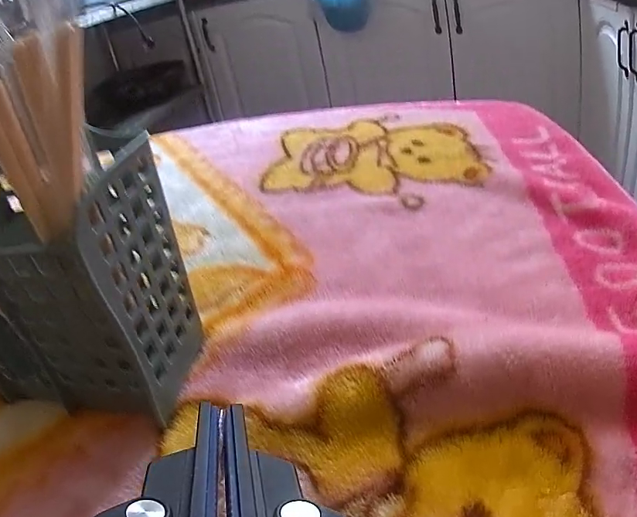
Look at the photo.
At what distance from the camera does pixel (587, 99) appear in cm? Answer in JSON.

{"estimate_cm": 118.4}

Tell me how far into the scene pixel (406, 55) sits, measured from the camera. I need it in cm. Answer in JSON.

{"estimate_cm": 135.0}

Estimate depth: pixel (526, 117). I need it in cm. Answer in JSON.

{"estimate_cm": 50.6}

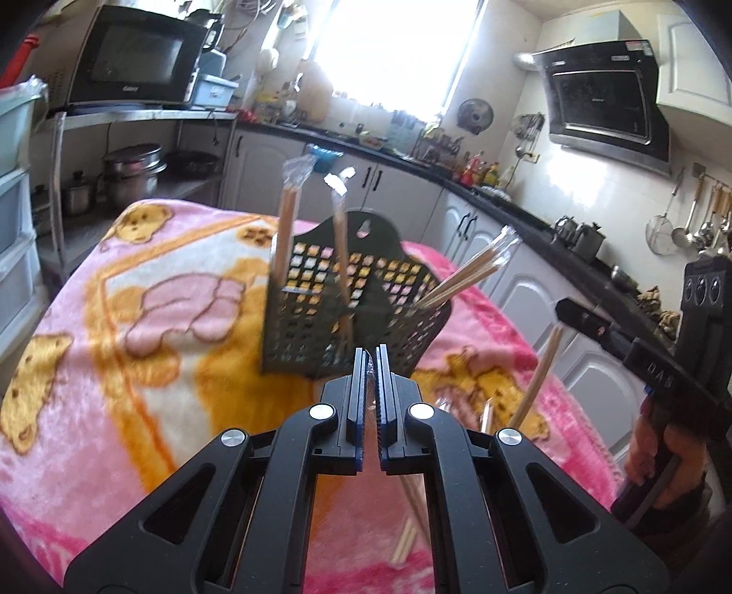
At what distance from the camera does pixel (488, 453) appear in cm? Answer in JSON.

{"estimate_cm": 6.5}

Tell me how far into the scene pixel (432, 401) sits, measured from the camera. I need it in cm. Answer in JSON.

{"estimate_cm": 30.7}

Estimate depth: pixel (234, 369). I need it in cm. Answer in JSON.

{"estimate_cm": 25.5}

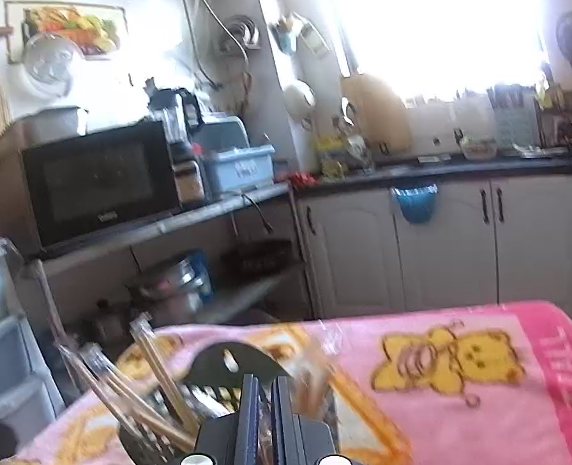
At what distance from the camera does pixel (515, 52) appear in cm? Answer in JSON.

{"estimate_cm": 165.4}

Tell me how far into the scene pixel (18, 333) sits, measured from the camera. I need it in cm. Answer in JSON.

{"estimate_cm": 74.2}

Estimate depth: pixel (190, 426). I need it in cm. Answer in JSON.

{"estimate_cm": 26.2}

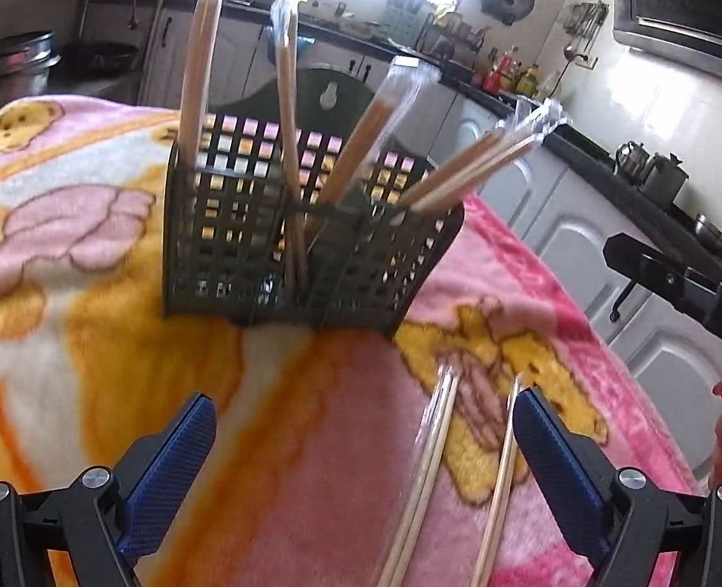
At what distance from the camera does pixel (659, 267) appear in cm? Answer in JSON.

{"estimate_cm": 14.1}

Tell me how far into the scene pixel (582, 163) sits, measured from the camera. I need it in cm. Answer in JSON.

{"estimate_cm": 75.0}

Estimate depth: pixel (203, 532). I need it in cm. Answer in JSON.

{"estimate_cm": 14.6}

